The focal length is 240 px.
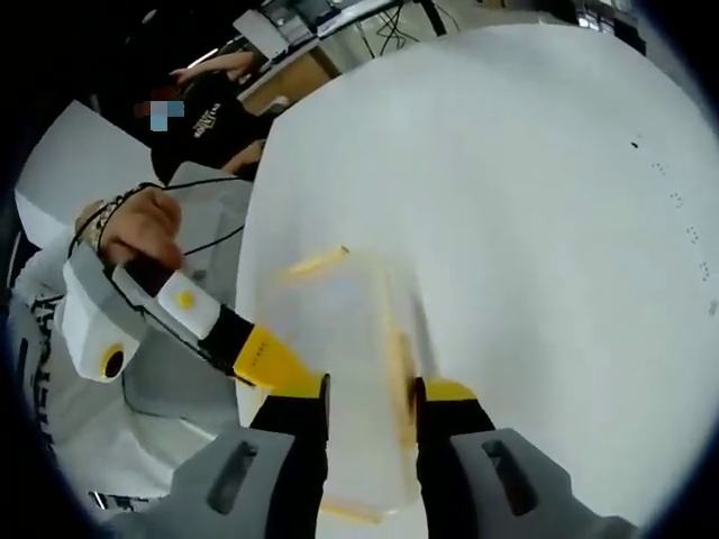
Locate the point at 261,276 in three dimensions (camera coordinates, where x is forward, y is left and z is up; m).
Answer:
(0.303, 0.146, -0.005)

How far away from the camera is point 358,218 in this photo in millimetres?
250

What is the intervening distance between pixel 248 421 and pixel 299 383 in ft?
0.78

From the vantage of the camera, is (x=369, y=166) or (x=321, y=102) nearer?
(x=369, y=166)

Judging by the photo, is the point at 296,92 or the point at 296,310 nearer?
the point at 296,310

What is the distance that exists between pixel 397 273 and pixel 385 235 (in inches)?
1.64

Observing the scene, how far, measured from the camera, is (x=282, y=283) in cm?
27.6

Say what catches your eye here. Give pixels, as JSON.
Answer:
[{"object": "dark shirt", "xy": [214, 119]}, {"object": "clear plastic food container", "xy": [342, 371]}]

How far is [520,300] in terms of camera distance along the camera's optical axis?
0.500ft

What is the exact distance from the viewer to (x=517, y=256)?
0.16 meters

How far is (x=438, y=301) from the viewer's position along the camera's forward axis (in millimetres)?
184

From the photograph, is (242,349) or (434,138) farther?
(434,138)

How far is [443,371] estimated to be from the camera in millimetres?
165

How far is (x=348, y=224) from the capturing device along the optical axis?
254mm

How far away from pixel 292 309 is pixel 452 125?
11.28 inches

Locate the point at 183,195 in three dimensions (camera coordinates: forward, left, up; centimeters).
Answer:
(31.6, 33.2, 13.9)

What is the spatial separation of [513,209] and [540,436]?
18.8cm

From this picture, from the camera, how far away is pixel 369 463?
16.1 centimetres
